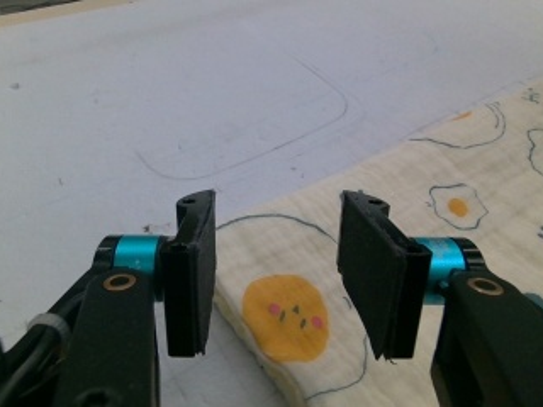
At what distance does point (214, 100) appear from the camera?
24.1cm

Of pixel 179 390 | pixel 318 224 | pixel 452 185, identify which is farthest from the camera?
pixel 452 185

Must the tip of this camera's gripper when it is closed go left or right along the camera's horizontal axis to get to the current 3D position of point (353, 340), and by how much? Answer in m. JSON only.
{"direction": "right", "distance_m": 0.031}

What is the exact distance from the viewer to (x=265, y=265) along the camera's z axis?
165mm

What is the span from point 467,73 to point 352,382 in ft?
0.86

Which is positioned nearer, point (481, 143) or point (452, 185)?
point (452, 185)

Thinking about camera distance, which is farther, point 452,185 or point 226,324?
point 452,185

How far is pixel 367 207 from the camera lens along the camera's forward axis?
96 millimetres

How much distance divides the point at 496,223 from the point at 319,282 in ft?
0.34

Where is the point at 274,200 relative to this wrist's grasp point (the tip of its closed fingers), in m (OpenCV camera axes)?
(0.000, -0.009, 0.076)

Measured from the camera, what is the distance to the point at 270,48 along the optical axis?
29.5cm

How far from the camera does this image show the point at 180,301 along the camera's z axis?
0.243 ft

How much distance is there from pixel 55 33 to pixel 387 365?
326 millimetres

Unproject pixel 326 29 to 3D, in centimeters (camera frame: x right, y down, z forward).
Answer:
(4.8, -15.3, 32.7)

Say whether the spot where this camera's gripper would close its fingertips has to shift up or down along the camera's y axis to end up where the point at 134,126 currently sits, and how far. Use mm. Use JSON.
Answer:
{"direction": "up", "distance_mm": 54}

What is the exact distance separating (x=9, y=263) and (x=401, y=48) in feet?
1.04

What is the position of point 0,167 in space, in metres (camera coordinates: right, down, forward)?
(-0.144, -0.019, 0.184)

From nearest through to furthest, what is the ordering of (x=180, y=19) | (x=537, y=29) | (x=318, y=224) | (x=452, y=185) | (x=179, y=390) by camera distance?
(x=179, y=390)
(x=318, y=224)
(x=452, y=185)
(x=180, y=19)
(x=537, y=29)

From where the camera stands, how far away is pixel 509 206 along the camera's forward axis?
0.679ft

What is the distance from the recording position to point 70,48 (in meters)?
0.27

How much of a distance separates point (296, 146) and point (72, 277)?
0.14 metres

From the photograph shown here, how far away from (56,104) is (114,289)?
206mm

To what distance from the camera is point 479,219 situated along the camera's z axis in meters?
0.20

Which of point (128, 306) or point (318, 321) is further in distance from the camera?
point (318, 321)

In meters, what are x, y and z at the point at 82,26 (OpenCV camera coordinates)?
(-0.157, -0.147, 0.292)

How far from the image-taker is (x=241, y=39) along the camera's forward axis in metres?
0.30

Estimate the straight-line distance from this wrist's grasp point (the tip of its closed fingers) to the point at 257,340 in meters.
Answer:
0.05
